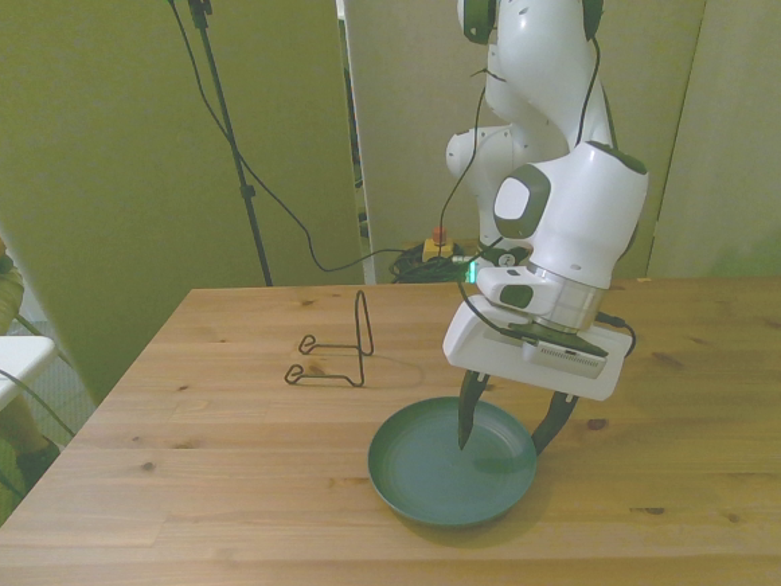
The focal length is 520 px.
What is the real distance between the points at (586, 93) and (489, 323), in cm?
32.7
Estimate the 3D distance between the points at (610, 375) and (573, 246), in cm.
16.2
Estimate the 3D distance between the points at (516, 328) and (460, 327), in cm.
5.9
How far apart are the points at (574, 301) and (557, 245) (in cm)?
5.7
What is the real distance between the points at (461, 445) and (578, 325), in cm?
18.8
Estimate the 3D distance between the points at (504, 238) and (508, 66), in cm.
22.9
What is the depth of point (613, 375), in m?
0.572
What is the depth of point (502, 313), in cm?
52.1
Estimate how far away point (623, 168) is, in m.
0.478
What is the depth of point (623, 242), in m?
0.499
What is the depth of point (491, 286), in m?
0.511
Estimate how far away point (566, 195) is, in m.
0.500
